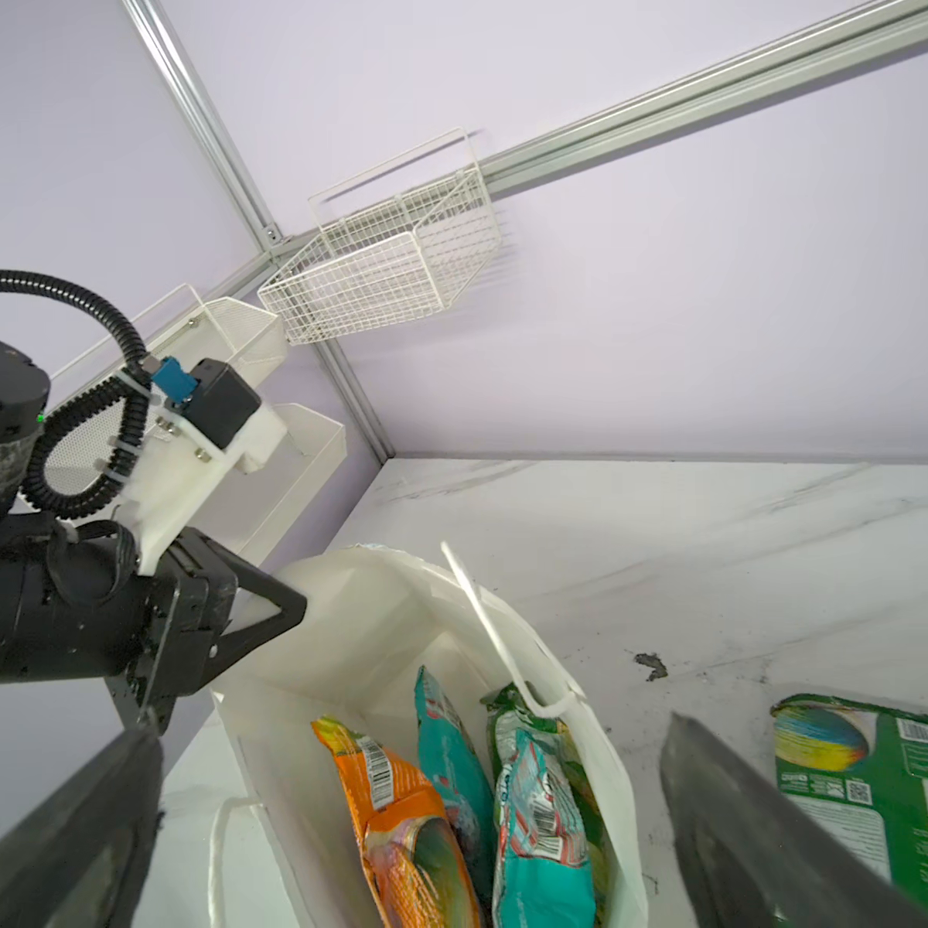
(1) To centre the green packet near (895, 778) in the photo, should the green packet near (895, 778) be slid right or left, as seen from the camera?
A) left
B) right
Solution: A)
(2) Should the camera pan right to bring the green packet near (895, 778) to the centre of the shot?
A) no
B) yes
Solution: B)
